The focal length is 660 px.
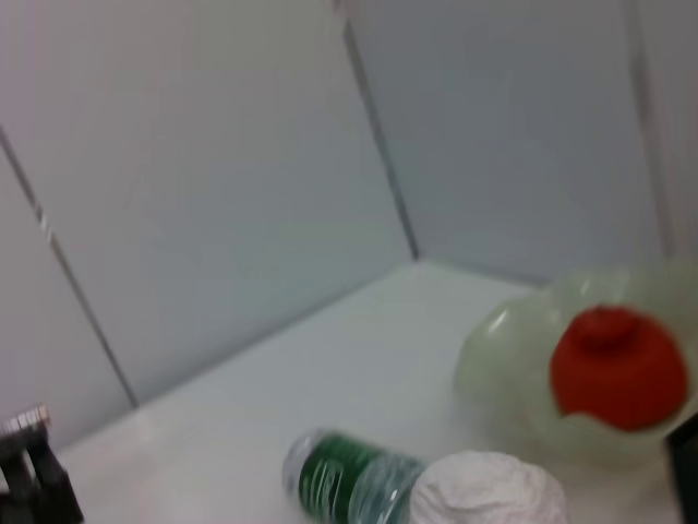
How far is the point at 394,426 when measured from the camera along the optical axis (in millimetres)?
561

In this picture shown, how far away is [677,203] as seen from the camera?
52.0 centimetres

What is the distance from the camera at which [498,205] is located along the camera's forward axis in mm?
716

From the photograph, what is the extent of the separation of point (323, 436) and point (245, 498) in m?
0.123

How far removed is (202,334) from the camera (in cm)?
82.6

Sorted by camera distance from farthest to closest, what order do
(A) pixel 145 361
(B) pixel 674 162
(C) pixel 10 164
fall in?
(A) pixel 145 361, (C) pixel 10 164, (B) pixel 674 162

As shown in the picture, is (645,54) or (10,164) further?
(10,164)

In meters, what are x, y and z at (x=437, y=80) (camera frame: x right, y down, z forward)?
(0.088, -0.197, 0.713)

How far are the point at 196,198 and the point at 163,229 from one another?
0.179 ft

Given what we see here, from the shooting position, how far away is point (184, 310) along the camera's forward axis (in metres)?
0.813

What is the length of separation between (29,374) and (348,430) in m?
0.402

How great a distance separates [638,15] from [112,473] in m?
0.613

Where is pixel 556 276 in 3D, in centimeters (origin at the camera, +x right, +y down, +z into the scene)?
(20.7, 1.4, 68.4)

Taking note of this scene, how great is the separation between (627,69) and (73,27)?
55.1 cm

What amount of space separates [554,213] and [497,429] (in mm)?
239

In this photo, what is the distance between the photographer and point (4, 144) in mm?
702

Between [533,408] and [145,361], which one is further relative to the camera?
[145,361]

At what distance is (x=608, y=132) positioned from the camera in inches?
21.55

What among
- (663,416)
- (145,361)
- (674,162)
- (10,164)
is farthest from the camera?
(145,361)

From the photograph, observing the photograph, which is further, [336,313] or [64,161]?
[336,313]

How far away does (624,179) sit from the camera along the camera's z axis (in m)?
0.554

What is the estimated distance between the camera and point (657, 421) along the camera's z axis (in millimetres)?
437

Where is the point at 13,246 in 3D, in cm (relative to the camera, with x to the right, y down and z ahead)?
(-37.2, -1.9, 72.4)
